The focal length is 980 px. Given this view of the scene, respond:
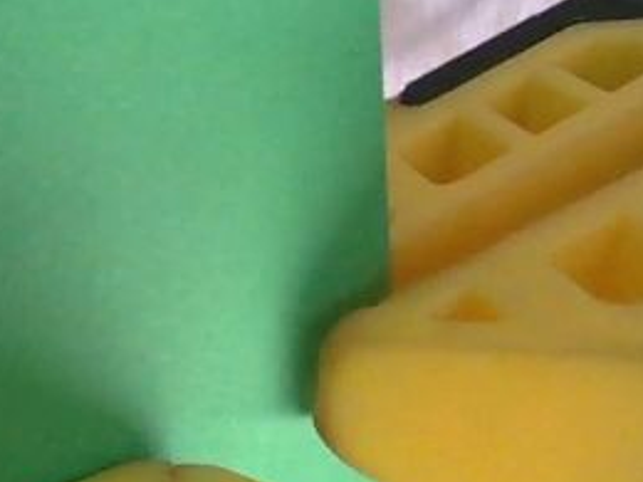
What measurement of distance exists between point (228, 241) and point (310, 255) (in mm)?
11

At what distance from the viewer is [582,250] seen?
0.10 metres

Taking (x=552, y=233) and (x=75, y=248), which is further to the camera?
(x=552, y=233)

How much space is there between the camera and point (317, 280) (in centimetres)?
9.8

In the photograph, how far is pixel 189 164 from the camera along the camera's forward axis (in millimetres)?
82

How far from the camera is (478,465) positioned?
9.8 centimetres

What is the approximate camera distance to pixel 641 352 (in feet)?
0.29

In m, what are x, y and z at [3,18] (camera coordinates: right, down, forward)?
(-0.023, -0.016, 0.067)

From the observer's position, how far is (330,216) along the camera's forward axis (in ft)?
0.32

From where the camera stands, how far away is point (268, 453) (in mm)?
102

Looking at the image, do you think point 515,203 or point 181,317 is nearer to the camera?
point 181,317

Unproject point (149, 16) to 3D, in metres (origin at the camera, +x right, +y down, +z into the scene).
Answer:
(-0.013, -0.018, 0.074)

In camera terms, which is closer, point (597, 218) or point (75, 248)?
point (75, 248)

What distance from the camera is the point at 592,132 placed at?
4.49 inches

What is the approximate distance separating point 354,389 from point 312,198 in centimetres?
1.9

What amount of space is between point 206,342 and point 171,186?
1.7 centimetres

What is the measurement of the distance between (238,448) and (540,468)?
2.8 cm

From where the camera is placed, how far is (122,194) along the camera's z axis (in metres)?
0.08

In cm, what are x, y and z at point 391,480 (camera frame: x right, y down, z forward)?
(0.7, 2.4, 10.2)

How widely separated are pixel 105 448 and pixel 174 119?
0.03m
